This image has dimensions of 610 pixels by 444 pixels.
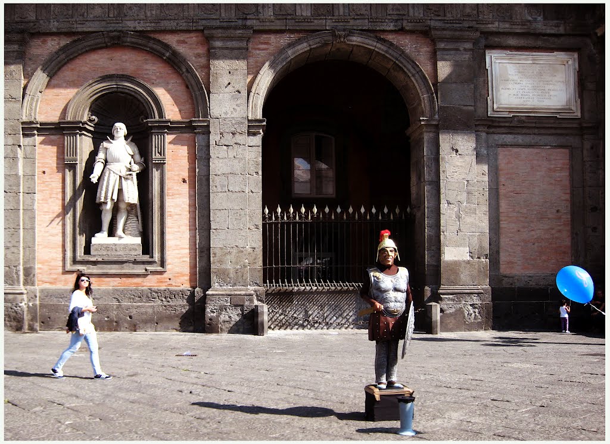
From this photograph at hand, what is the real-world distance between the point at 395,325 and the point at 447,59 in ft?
26.7

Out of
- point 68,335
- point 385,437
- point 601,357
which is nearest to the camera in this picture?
point 385,437

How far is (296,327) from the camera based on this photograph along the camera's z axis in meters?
12.7

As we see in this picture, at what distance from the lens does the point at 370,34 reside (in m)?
12.3

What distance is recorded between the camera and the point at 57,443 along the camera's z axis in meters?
4.82

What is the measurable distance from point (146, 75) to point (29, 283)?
4.54 meters

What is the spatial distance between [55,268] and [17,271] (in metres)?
0.67

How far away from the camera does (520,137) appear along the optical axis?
1259 cm

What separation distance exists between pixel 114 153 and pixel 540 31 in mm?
8653

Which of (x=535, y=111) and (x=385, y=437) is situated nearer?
(x=385, y=437)

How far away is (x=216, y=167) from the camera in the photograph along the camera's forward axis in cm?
1195

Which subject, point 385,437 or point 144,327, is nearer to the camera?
point 385,437

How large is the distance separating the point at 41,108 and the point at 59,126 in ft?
1.71

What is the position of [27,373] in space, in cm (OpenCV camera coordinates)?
(-344, 188, 785)

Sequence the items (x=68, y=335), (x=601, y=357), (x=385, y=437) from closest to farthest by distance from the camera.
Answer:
(x=385, y=437), (x=601, y=357), (x=68, y=335)

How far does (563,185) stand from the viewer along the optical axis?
12.7 m

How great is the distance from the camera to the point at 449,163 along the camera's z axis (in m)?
12.2

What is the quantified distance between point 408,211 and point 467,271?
1767mm

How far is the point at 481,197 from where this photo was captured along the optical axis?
40.5 feet

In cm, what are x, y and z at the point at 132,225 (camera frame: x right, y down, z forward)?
(-334, 6, 1228)

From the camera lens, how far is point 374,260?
13383 millimetres

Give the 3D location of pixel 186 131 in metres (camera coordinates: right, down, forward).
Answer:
(-2.27, -1.73, 12.12)

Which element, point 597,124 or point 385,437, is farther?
point 597,124
